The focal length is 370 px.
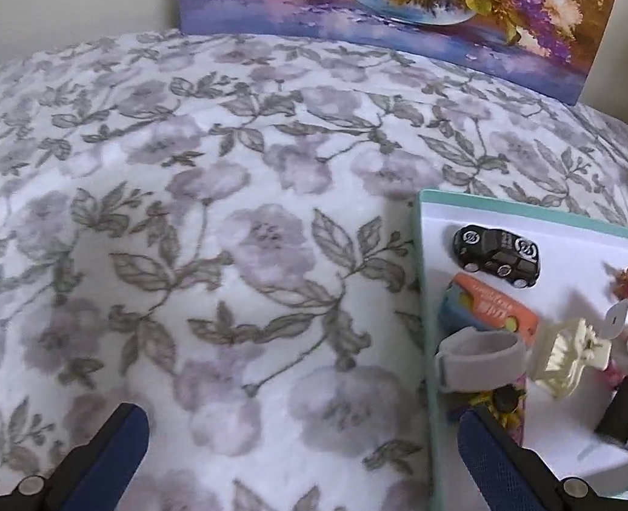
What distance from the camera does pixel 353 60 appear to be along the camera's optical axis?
416 millimetres

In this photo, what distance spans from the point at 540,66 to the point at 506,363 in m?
0.46

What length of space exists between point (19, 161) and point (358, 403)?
1.372ft

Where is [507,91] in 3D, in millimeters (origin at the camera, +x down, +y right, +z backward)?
(-228, 260, -423)

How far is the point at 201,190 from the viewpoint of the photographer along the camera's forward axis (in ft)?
0.95

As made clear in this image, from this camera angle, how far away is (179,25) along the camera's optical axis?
0.48 metres

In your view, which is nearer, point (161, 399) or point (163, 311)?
point (161, 399)

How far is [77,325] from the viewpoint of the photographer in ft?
0.73

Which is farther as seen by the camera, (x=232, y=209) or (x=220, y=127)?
(x=220, y=127)

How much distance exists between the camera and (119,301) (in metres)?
0.23

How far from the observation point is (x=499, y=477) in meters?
0.08

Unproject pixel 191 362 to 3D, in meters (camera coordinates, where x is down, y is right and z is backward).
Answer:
(0.066, -0.077, -0.217)

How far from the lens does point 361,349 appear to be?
0.23 meters

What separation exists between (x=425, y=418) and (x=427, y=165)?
8.31 inches

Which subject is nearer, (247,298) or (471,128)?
(247,298)

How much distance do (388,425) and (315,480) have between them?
5.5cm

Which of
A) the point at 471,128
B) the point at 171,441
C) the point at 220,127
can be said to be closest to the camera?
the point at 171,441

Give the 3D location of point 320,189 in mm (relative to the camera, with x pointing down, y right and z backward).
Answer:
(-53, 6, -297)

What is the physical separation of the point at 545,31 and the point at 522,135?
186mm

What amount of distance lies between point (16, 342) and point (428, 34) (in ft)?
1.84

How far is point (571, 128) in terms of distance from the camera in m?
0.40

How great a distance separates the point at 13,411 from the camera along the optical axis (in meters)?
0.18

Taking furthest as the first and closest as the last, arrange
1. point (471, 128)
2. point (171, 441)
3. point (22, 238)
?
point (471, 128)
point (22, 238)
point (171, 441)
